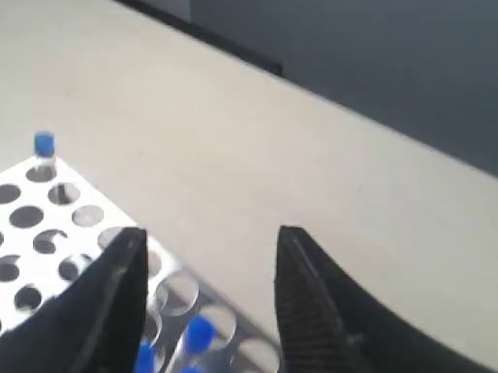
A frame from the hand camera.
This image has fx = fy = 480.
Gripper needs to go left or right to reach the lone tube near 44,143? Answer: left
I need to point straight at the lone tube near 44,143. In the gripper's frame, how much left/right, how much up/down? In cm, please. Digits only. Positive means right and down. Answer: [-10, 4]
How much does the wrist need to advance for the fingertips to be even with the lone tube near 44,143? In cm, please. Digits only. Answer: 17
